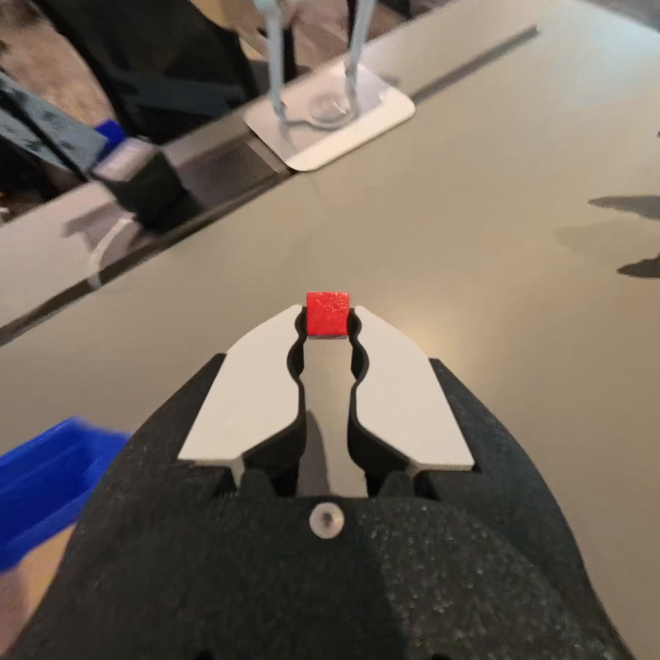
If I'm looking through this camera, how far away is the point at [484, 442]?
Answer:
Approximately 0.068 meters.
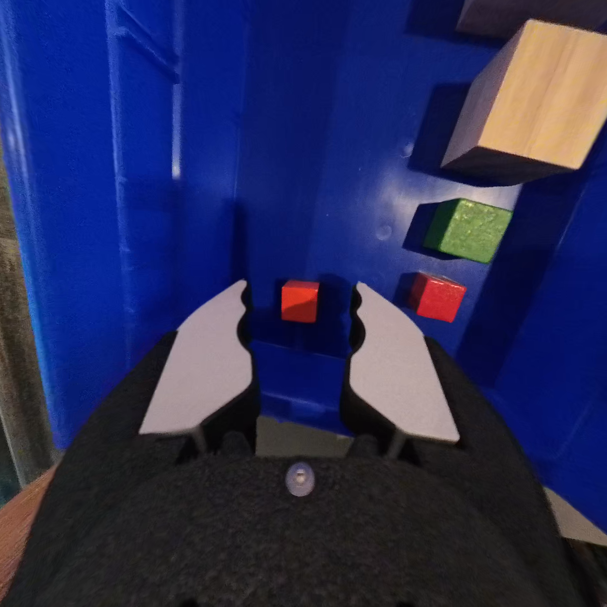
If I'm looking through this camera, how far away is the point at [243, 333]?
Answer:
Approximately 0.097 meters.
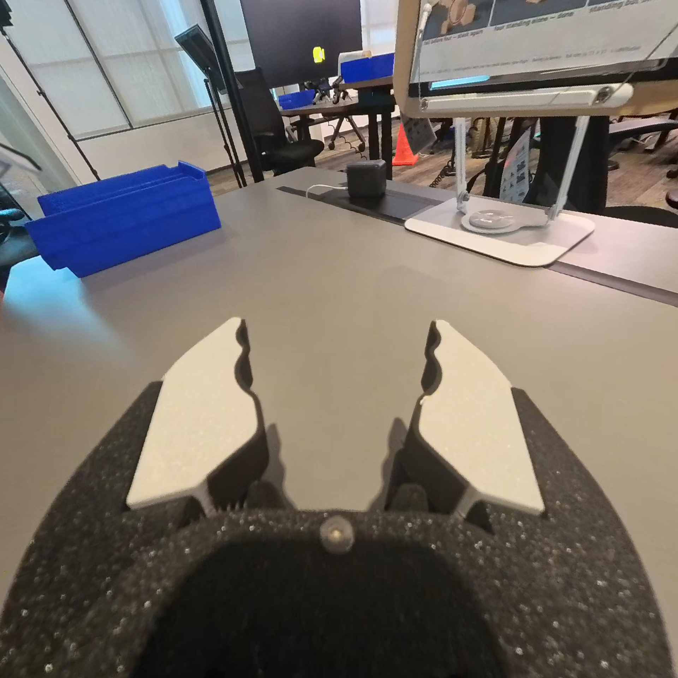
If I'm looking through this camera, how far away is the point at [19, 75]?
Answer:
Approximately 3.040 meters.
